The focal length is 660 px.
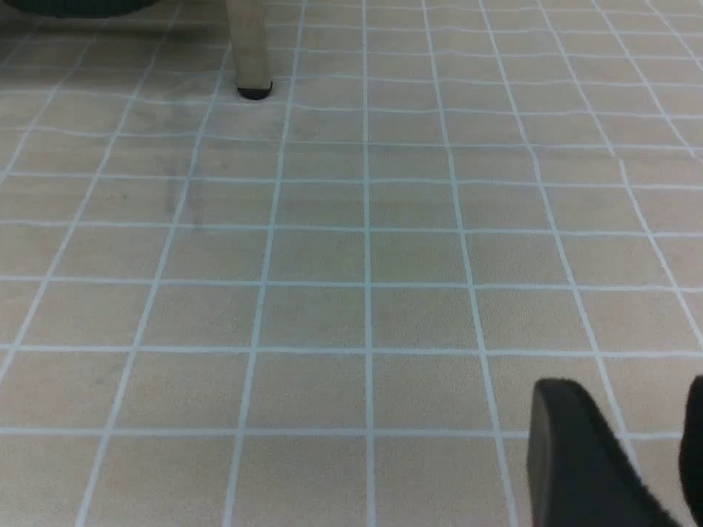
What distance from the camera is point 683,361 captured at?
0.274 meters

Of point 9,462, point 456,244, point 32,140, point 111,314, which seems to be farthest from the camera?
point 32,140

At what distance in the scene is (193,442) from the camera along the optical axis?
0.244 metres

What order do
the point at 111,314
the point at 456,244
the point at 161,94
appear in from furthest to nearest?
the point at 161,94 → the point at 456,244 → the point at 111,314

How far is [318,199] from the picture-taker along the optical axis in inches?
13.79

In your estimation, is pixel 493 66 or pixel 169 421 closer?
pixel 169 421

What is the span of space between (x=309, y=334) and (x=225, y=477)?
71mm

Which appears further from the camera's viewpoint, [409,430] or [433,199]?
[433,199]

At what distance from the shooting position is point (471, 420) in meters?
0.252

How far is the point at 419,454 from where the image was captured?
24.1 centimetres

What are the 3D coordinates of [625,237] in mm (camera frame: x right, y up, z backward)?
(138, 13, -333)

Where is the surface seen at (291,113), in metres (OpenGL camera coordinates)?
(-0.037, 0.092, -0.412)

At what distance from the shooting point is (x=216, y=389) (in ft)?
0.857

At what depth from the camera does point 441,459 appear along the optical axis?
240 millimetres

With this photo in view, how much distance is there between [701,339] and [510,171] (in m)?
0.137

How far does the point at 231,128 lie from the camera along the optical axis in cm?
39.8

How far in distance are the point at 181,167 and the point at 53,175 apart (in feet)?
0.218

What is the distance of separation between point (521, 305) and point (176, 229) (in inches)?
6.67

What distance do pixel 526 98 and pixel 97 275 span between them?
0.284m

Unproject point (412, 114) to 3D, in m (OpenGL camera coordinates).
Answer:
(0.038, 0.093, -0.414)

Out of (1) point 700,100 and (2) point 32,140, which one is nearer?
(2) point 32,140

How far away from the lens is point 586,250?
12.77 inches

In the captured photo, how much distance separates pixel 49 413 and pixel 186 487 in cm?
6.3
